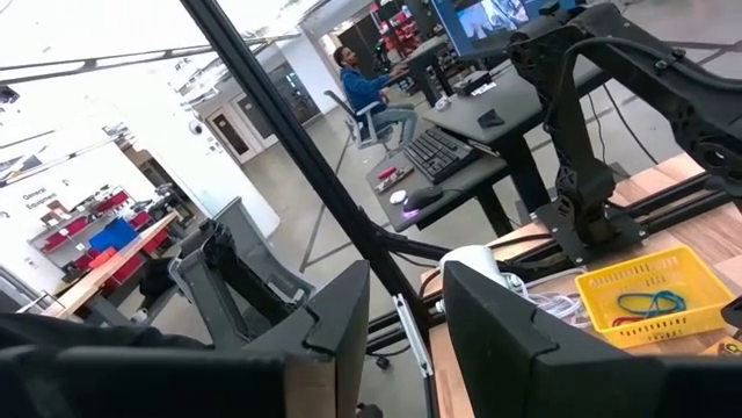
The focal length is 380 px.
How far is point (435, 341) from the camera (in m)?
0.717
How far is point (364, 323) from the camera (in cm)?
9.2
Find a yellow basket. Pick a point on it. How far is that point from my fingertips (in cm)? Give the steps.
Where the fingertips would meet: pixel (407, 274), depth: about 10.9 cm
Yellow basket: pixel (668, 271), depth: about 54.6 cm
Forward = object depth - fingertip depth = 54.6 - 10.9 = 43.7 cm
Right of the fingertips: about 42.5 cm
Down from the fingertips: about 7.0 cm
Straight-line distance = sqrt(forward^2 + right^2 + down^2) = sqrt(43.7^2 + 42.5^2 + 7.0^2) = 61.4 cm
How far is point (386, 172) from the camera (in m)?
1.422
